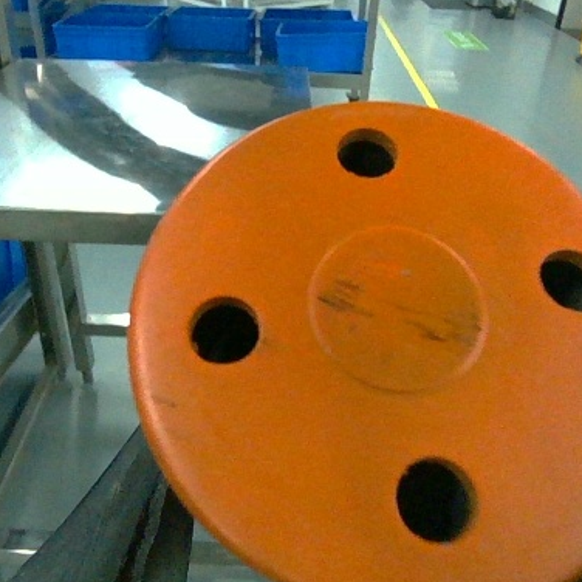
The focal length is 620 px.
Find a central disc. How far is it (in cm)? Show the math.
Position in the image: (398, 314)
Endpoints: (311, 308), (482, 308)
Size in the image = 482 − 311 = 171 px
True size ≈ 2.2 cm
Distance = focal length × true size ÷ size in the image = 620 × 2.2 ÷ 171 = 8.0 cm
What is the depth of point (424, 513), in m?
0.08
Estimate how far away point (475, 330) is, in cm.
7.8
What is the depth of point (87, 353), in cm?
148.3
